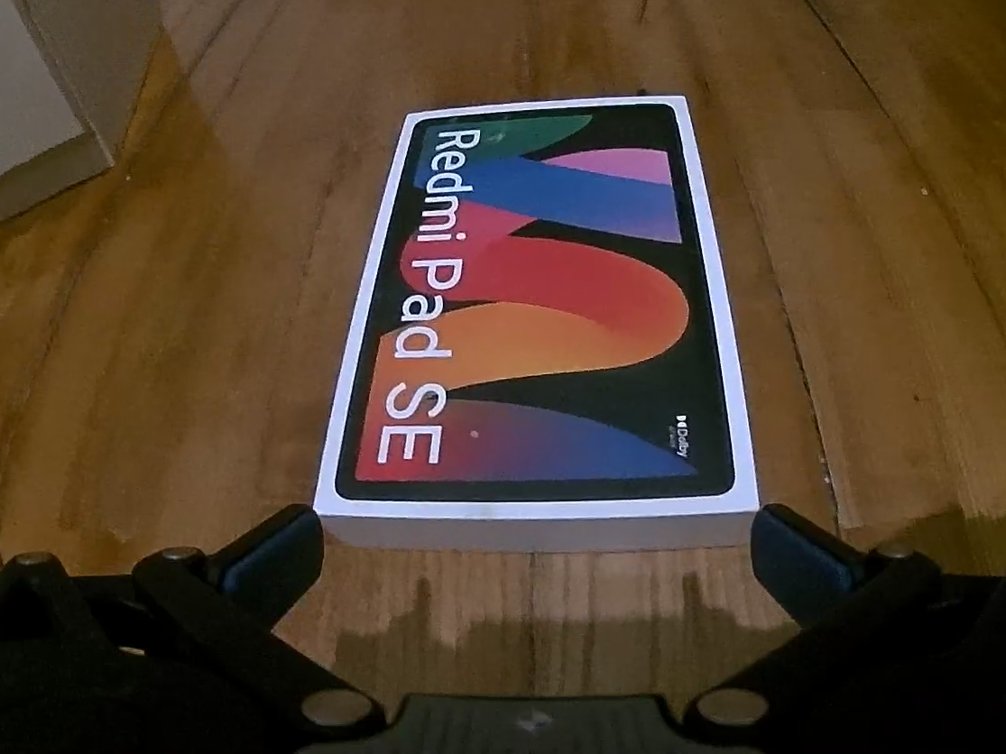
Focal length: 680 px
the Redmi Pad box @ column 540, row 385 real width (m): 0.17
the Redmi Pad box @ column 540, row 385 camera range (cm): 27
